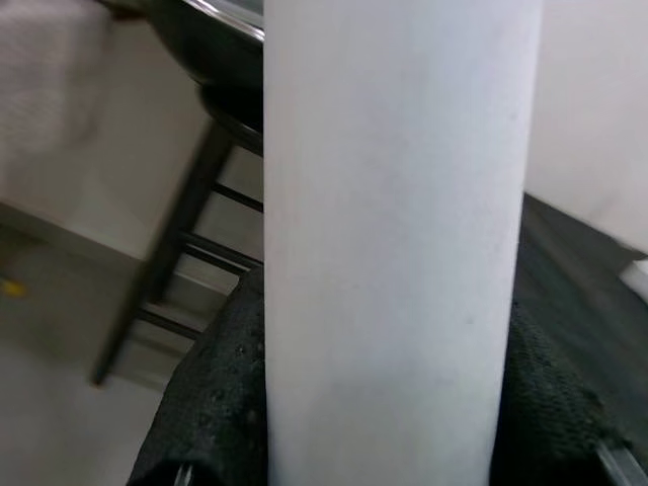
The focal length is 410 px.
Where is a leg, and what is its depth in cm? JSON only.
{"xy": [394, 232], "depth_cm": 5.2}
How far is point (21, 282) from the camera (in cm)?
89.9
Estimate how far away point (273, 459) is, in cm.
6.2
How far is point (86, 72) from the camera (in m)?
0.561
